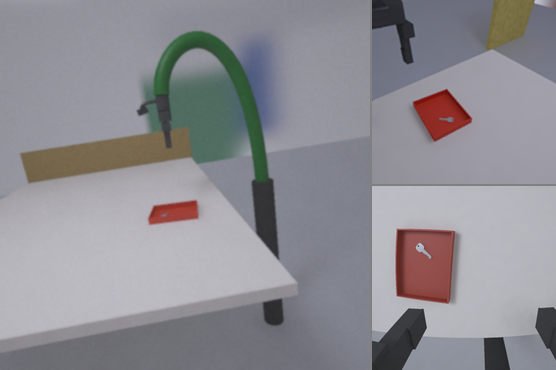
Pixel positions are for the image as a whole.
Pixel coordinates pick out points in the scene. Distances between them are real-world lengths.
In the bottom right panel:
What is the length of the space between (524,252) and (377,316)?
450mm

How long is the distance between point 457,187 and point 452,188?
0.012 m

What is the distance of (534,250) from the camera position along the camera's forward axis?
0.332 metres

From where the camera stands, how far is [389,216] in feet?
1.135

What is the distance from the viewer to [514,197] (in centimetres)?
30.8

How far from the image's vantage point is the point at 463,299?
0.378 m

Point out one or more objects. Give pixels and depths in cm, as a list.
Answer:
- tray (422, 269): 36.6 cm
- key (422, 250): 35.2 cm

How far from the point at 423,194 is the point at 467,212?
0.388 ft

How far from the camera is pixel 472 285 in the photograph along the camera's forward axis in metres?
0.367

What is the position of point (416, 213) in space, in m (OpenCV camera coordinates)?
(-0.114, -0.151, 0.339)

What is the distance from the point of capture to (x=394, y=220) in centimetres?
34.7

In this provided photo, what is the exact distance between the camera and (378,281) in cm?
39.1

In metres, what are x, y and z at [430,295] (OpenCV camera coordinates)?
(-0.082, 0.043, 0.380)

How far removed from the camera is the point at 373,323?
16.90 inches
